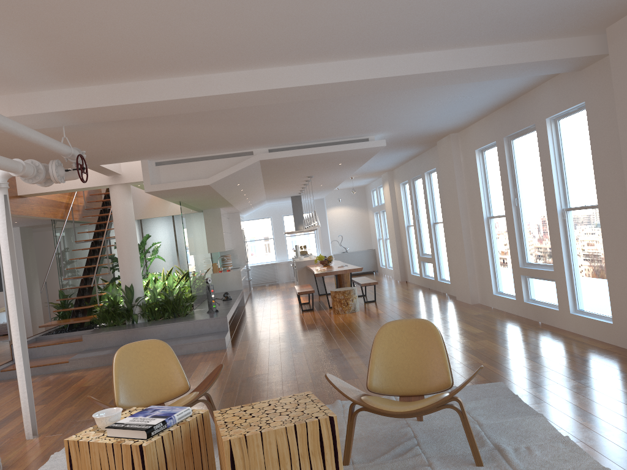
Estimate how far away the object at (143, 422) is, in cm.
281.1
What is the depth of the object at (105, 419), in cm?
287.7
